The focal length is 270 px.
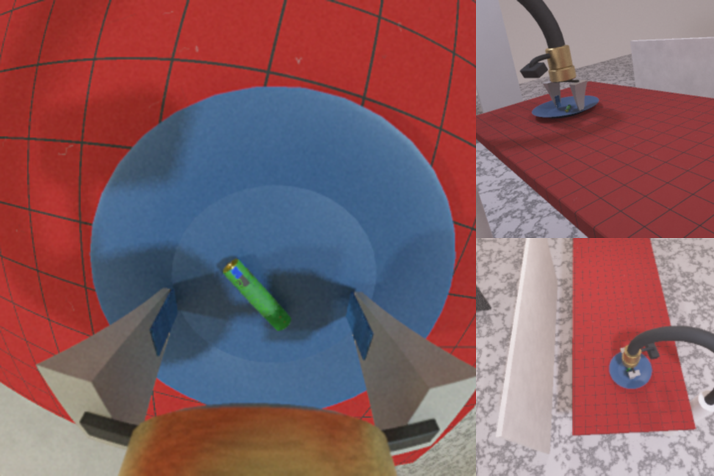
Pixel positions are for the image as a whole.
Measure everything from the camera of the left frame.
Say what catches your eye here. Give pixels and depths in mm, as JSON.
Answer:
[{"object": "plate", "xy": [289, 225], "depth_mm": 126}, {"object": "battery", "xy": [256, 294], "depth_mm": 130}]

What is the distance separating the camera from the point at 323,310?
0.14 meters

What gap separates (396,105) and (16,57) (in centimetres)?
22.0

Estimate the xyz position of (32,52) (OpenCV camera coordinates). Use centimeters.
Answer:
(-12.5, -10.9, 10.5)

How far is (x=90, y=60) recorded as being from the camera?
0.353ft

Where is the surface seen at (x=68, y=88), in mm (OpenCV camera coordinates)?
(-93, -79, 114)

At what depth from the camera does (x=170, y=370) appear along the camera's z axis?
15.6cm

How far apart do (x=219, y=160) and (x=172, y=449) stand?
101 mm

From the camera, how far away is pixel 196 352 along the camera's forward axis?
0.16 m

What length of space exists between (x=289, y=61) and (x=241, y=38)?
24 mm

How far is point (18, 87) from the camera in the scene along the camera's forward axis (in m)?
0.11

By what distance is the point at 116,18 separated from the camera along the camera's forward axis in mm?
98

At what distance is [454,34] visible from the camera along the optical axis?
81mm

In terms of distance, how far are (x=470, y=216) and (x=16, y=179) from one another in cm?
27.8

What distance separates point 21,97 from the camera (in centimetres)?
11.6
